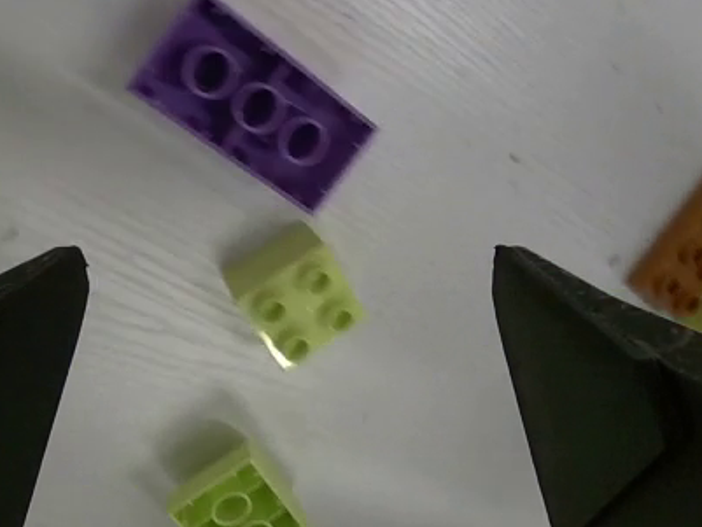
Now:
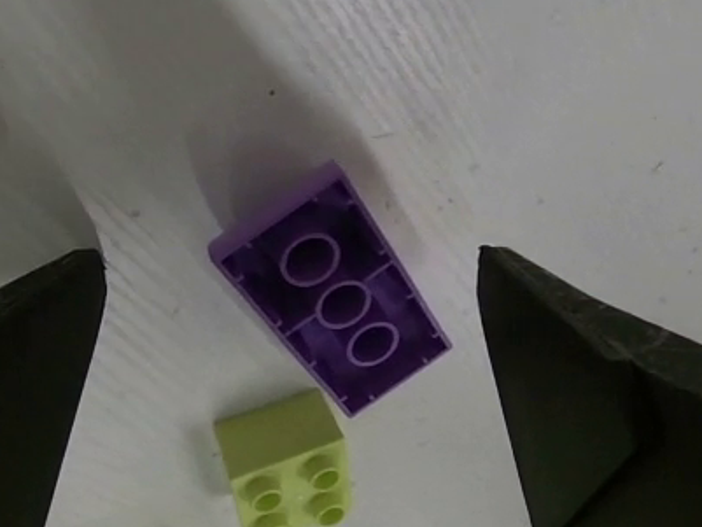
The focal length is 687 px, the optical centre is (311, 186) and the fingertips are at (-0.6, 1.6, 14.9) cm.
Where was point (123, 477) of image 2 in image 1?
[162, 339]
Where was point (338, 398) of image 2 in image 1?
[297, 201]
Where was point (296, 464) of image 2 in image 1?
[290, 277]
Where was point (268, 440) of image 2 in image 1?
[265, 267]
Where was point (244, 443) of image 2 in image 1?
[247, 277]
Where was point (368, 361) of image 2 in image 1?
[306, 158]
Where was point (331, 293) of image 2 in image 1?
[247, 101]
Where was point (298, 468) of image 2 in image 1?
[293, 280]
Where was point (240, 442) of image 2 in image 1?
[244, 278]
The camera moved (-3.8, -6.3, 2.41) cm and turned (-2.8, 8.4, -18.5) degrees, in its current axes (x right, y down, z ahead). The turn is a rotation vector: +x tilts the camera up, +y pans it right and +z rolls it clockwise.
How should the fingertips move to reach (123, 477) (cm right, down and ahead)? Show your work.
Match in image 1: (162, 339)
Lens distortion: small
Without the rotation = (162, 339) rotated by (2.8, -8.4, 18.5) degrees = (18, 237)
Parallax in y = 237 - 477 = -240 px
Pixels from centre = 237 - 186 = 51 px
Depth = (focal length * move down - pixels from centre * move ahead) / parallax = (687 * (-6.3) - 51 * 2.41) / (-240) = (-4328.1 - 122.91) / (-240) = -4451.01 / (-240) = 18.5 cm
Right of the camera = (x - centre x) * depth / focal length = (123 - 311) * 18.5 / 687 = -5.1 cm
Down from the camera = (y - centre y) * depth / focal length = (477 - 186) * 18.5 / 687 = 7.8 cm
From the fingertips = (right, down, depth) - fingertips = (-5.1, 7.8, 18.5) - (-0.6, 1.6, 14.9) = (-4.5, 6.2, 3.6) cm
Would the fingertips close on that exact spot? no
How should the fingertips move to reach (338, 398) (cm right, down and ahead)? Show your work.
Match in image 1: (297, 201)
Lens distortion: small
Without the rotation = (297, 201) rotated by (2.8, -8.4, 18.5) degrees = (198, 146)
Parallax in y = 146 - 398 = -252 px
Pixels from centre = 146 - 186 = -40 px
Depth = (focal length * move down - pixels from centre * move ahead) / parallax = (687 * (-6.3) - (-40) * 2.41) / (-252) = (-4328.1 - (-96.4)) / (-252) = -4231.7 / (-252) = 16.8 cm
Right of the camera = (x - centre x) * depth / focal length = (338 - 311) * 16.8 / 687 = 0.7 cm
Down from the camera = (y - centre y) * depth / focal length = (398 - 186) * 16.8 / 687 = 5.2 cm
From the fingertips = (right, down, depth) - fingertips = (0.7, 5.2, 16.8) - (-0.6, 1.6, 14.9) = (1.3, 3.6, 1.9) cm
Would the fingertips close on that exact spot? no
